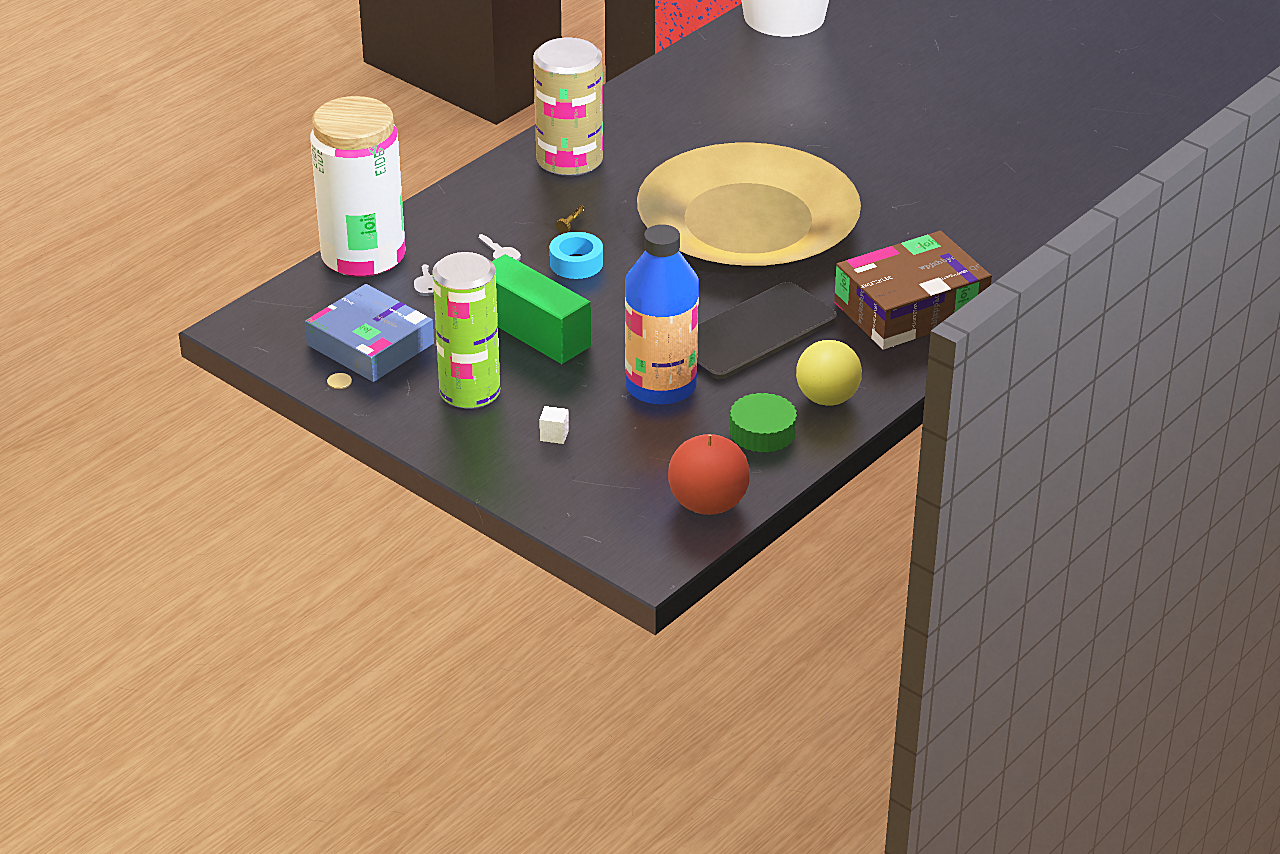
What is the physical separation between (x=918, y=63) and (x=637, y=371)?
64.8 cm

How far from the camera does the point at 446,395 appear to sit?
2.223 m

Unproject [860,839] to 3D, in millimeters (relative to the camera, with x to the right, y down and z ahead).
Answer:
(260, 486, 3027)

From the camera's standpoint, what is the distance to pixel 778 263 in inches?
93.05

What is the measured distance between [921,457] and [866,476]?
6.050 feet

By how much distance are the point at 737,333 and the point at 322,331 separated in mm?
369

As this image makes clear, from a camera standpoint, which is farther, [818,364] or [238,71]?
[238,71]

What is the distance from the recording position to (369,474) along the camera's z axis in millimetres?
3559

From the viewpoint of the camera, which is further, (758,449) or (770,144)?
(770,144)

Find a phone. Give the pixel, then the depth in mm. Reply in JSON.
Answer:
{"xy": [759, 329], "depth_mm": 2306}

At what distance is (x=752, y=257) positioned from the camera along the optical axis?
2393 mm

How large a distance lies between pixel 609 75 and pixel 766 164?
169.1 centimetres

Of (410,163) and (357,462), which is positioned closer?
(357,462)

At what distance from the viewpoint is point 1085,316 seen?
1.783 m

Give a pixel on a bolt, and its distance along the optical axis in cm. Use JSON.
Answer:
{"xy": [565, 223], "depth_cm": 243.2}

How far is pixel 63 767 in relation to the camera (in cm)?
311.7

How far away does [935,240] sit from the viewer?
2.353 m

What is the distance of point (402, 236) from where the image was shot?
2386 millimetres

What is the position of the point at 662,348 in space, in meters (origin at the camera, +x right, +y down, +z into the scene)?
(0.019, -0.067, 2.195)
